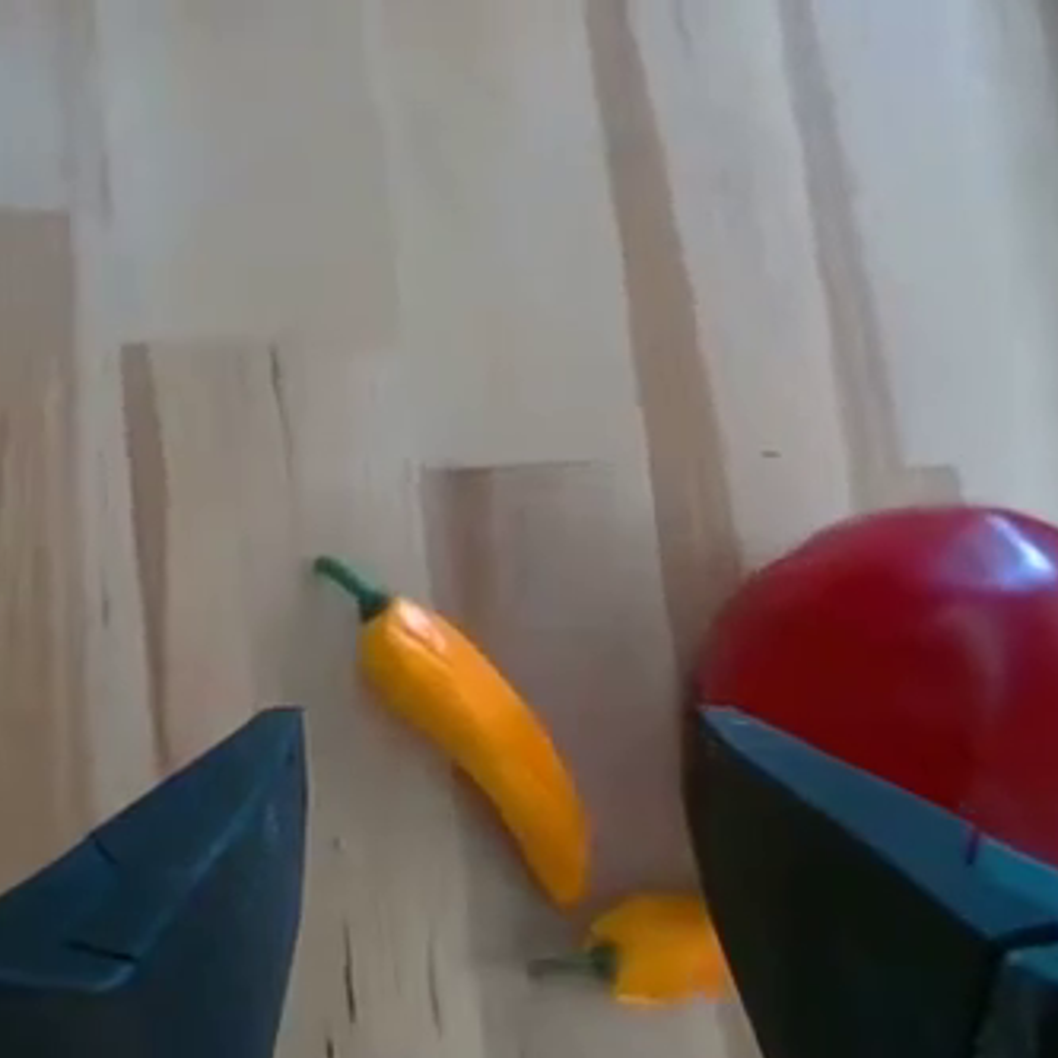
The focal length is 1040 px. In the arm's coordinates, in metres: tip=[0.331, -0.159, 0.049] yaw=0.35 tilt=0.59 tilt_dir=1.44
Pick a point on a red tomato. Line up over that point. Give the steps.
Red tomato: pixel (948, 646)
Where the gripper would land: (373, 747)
Error right in the image ≈ 0.066 m
Error up in the image ≈ 0.014 m
Image right, in the arm's axes = (cos(yaw), sin(yaw)) = (cos(0.35), sin(0.35)) = (0.939, 0.343)
Image up, in the arm's axes = (-sin(yaw), cos(yaw)) = (-0.343, 0.939)
Move = error right * image right + error up * image up = 0.066 * (0.939, 0.343) + 0.014 * (-0.343, 0.939) = (0.057, 0.036) m
New position = tip + move = (0.331, -0.159) + (0.057, 0.036) = (0.388, -0.123) m
Length of the move = sqrt(0.057^2 + 0.036^2) = 0.067 m
Already lined up (within 0.02 m)? 0.067 >= 0.02, so no
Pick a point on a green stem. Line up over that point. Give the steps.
Green stem: pixel (332, 570)
Where the gripper would land: (373, 747)
Error right in the image ≈ -0.008 m
Error up in the image ≈ 0.028 m
Image right, in the arm's axes = (cos(yaw), sin(yaw)) = (cos(0.35), sin(0.35)) = (0.939, 0.343)
Image up, in the arm's axes = (-sin(yaw), cos(yaw)) = (-0.343, 0.939)
Move = error right * image right + error up * image up = -0.008 * (0.939, 0.343) + 0.028 * (-0.343, 0.939) = (-0.017, 0.024) m
New position = tip + move = (0.331, -0.159) + (-0.017, 0.024) = (0.314, -0.135) m
Length of the move = sqrt((-0.017)^2 + 0.024^2) = 0.029 m
Already lined up (within 0.02 m)? 0.029 >= 0.02, so no
